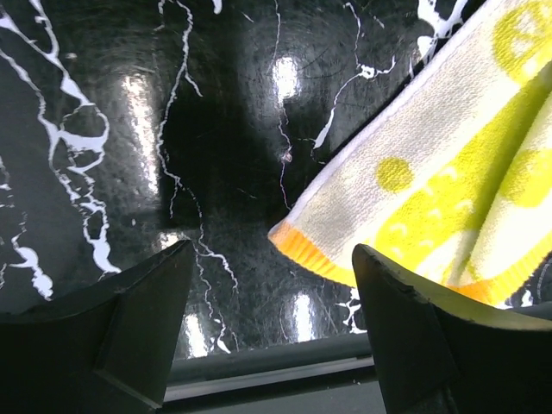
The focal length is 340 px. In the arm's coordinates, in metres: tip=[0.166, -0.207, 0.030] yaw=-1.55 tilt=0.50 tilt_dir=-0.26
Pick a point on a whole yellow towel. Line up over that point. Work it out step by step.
Whole yellow towel: pixel (442, 185)
Where the gripper would land: (267, 234)
Offset right in the image ≈ 0.088 m
Offset up in the image ≈ 0.023 m
Image right, in the arm's axes = (cos(yaw), sin(yaw)) = (cos(-1.55), sin(-1.55)) = (0.021, -1.000)
Image up, in the arm's axes = (-sin(yaw), cos(yaw)) = (1.000, 0.021)
Move = offset right · image right + offset up · image up = 0.088 · (0.021, -1.000) + 0.023 · (1.000, 0.021) = (0.025, -0.088) m
New position = tip + move = (0.166, -0.207) + (0.025, -0.088) = (0.191, -0.295) m
Distance to move = √(0.025² + (-0.088)²) = 0.091 m
Lined up to begin with (within 0.02 m)? 0.091 ≥ 0.02, so no
